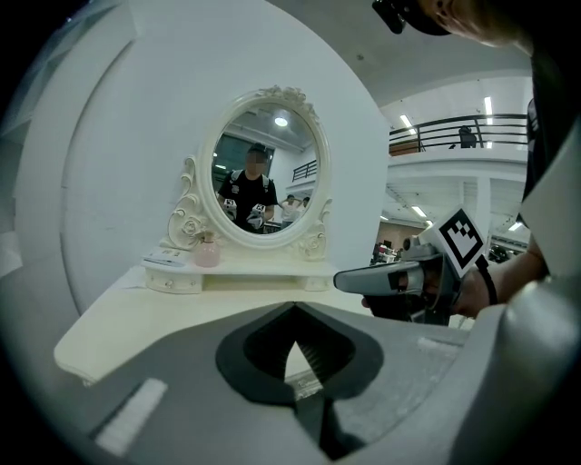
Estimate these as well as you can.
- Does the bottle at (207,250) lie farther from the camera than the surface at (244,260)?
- nope
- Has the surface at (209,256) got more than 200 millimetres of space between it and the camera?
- yep
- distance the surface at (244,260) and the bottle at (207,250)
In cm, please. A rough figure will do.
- roughly 16 centimetres
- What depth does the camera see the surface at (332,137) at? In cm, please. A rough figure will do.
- roughly 60 centimetres
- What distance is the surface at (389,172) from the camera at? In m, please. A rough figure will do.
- roughly 2.33 metres
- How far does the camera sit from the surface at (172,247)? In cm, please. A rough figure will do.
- roughly 38 centimetres
